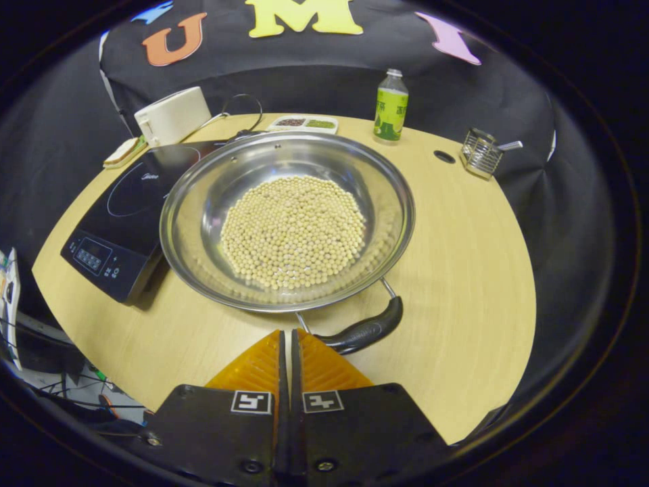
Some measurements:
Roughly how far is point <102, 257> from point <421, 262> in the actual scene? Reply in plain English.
Close to 16.5 inches.
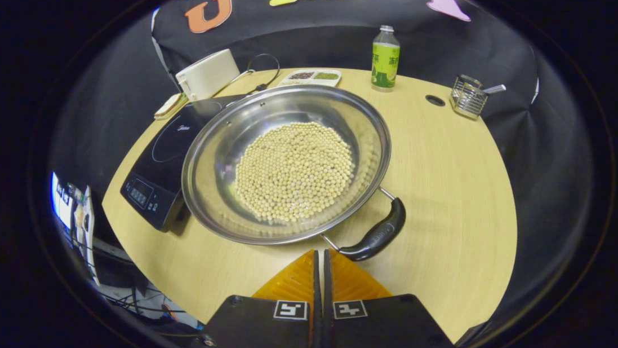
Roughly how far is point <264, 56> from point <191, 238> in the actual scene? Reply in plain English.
Close to 28.1 inches.
